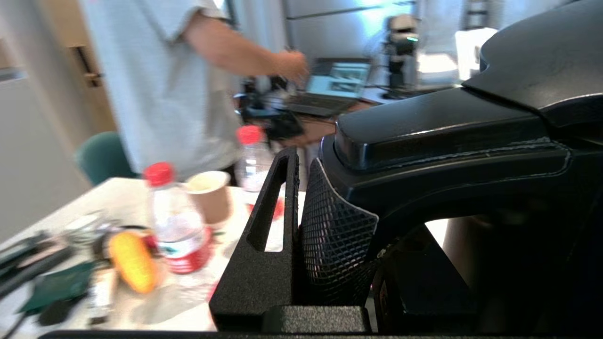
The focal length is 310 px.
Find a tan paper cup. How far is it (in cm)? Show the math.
Location: (206, 185)
Edge pixels: (207, 172), (208, 223)
Size in pixels = sqrt((208 - 207)^2 + (223 - 172)^2) = 51 px
True size ≈ 10.2 cm
Distance from the camera = focal length * true size / size in pixels = 310 * 10.2 / 51 = 62.0 cm
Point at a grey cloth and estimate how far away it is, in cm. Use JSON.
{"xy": [176, 119], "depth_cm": 79.2}
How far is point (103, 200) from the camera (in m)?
0.770
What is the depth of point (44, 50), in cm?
178.1
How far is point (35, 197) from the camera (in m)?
1.601
